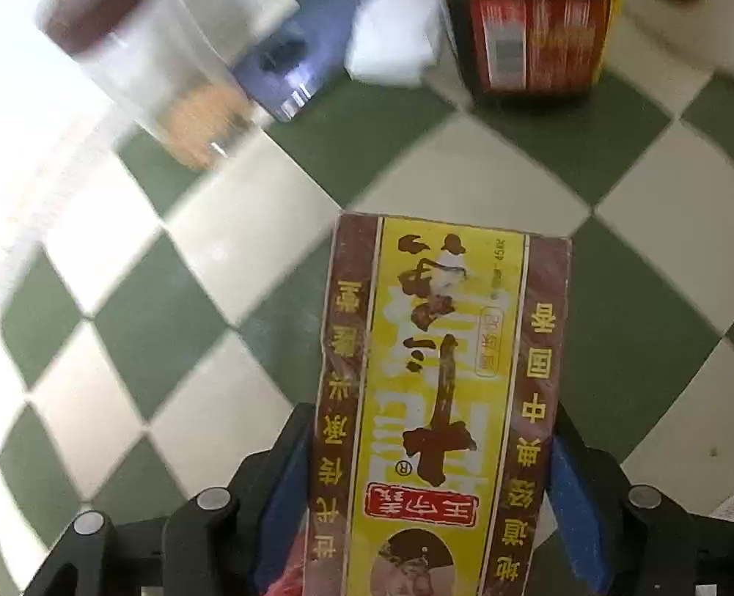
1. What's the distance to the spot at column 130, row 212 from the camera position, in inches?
I'd estimate 10.5 inches.
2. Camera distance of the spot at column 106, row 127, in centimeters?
Close to 26.9 centimeters.
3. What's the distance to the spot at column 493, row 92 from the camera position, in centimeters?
Looks like 19.9 centimeters.
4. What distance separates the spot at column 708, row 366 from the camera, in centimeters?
It's roughly 15.5 centimeters from the lens.
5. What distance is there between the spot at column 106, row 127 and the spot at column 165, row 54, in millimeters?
Estimated: 122 millimeters.
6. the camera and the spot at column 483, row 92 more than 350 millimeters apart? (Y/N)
N
